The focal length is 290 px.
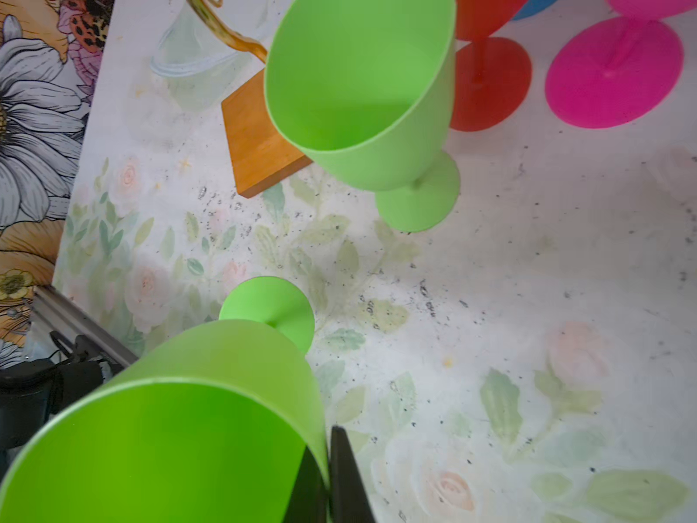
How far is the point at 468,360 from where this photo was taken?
0.806 feet

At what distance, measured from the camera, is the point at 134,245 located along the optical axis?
43.9 centimetres

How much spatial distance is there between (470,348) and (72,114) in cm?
79.8

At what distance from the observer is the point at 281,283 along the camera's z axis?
22.3cm

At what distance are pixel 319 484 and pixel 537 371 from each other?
22.0 centimetres

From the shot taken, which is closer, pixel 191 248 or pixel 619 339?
pixel 619 339

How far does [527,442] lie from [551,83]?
25.7cm

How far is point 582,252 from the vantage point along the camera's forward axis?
0.742ft

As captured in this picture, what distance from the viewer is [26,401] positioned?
0.294 metres

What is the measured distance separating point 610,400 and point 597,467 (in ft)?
0.145

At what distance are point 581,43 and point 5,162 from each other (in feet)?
2.705

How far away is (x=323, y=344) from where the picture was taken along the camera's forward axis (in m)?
0.297

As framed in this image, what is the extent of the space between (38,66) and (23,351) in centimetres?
52.2

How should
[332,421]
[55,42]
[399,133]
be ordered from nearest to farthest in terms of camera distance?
[399,133] < [332,421] < [55,42]

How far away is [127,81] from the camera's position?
1.614ft

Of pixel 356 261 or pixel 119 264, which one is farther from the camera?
pixel 119 264

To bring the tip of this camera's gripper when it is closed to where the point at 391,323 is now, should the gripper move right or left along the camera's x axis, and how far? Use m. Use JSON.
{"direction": "right", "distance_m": 0.047}

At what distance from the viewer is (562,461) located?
0.215 meters

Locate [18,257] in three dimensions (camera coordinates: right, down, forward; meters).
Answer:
(-0.645, -0.009, 0.526)

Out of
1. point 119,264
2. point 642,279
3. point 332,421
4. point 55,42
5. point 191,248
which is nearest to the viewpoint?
point 642,279

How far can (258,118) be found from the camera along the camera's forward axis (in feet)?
1.103

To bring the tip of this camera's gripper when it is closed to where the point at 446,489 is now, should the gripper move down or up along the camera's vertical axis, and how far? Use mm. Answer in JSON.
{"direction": "down", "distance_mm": 121}

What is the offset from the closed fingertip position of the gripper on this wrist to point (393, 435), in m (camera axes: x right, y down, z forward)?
(0.048, 0.092, 0.170)

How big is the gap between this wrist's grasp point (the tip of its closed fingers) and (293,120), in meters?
0.137

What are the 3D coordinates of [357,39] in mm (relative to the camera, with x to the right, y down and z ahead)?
(4, -109, 160)

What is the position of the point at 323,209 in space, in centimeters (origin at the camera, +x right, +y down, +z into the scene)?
(-2.9, -5.0, 31.4)

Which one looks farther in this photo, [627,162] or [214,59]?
[214,59]
